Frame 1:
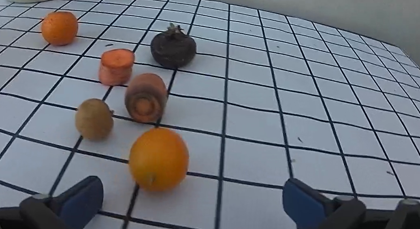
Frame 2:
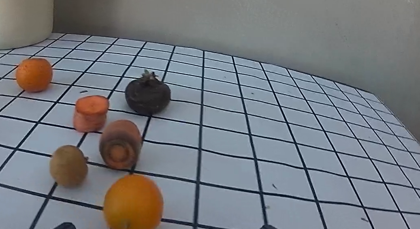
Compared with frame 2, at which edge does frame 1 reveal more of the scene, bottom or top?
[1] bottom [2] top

[1] bottom

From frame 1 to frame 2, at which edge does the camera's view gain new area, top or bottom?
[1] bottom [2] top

[2] top

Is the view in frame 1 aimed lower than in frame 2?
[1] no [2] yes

[2] yes

